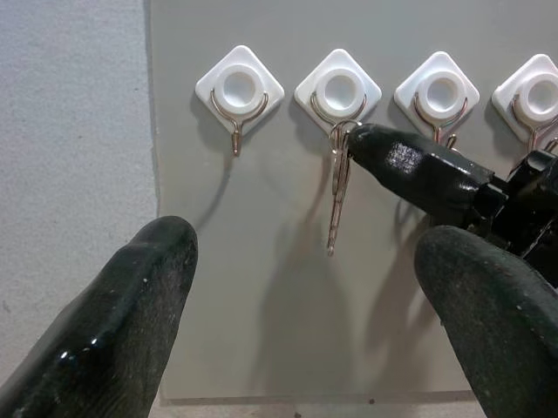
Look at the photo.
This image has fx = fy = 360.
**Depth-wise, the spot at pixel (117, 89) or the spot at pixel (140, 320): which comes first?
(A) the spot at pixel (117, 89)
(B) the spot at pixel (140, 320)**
(B) the spot at pixel (140, 320)

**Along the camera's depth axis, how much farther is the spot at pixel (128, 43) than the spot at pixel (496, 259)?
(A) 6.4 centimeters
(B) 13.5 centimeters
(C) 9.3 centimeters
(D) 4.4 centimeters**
(B) 13.5 centimeters

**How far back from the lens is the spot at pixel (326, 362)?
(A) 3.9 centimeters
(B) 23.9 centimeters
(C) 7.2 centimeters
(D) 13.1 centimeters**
(B) 23.9 centimeters

